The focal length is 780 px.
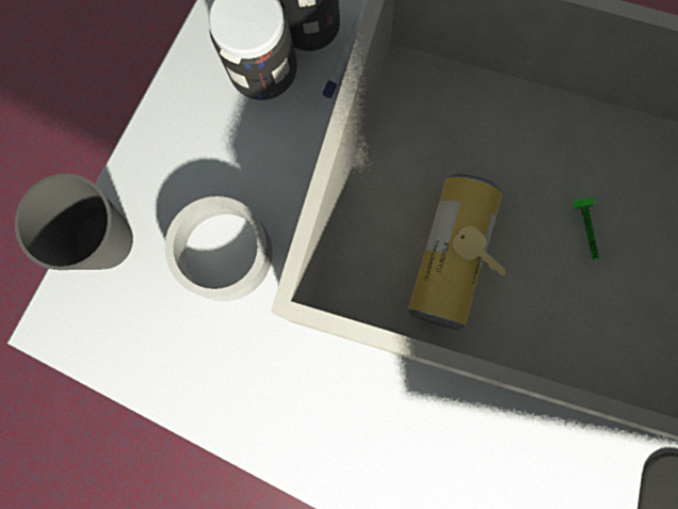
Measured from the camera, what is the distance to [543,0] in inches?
23.66

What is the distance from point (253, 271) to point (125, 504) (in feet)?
3.195

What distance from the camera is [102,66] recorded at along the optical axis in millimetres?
1604

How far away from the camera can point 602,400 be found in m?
0.552

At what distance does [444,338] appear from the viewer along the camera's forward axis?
72.7cm

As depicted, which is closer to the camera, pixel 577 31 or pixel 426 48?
pixel 577 31

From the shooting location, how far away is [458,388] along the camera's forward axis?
724mm

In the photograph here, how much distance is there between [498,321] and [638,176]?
0.192 metres

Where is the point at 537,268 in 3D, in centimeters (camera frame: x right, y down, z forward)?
(18.6, 1.3, 73.3)

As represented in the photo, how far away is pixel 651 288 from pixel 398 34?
1.100 feet

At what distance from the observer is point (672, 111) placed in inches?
28.62

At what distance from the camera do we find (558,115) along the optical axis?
75.1 cm

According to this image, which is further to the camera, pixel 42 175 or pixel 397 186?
pixel 42 175

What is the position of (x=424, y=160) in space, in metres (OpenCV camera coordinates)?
(0.082, -0.090, 0.750)

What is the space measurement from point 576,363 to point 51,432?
1131 mm

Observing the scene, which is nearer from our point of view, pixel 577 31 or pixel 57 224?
pixel 577 31

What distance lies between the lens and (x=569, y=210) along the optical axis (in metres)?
0.739
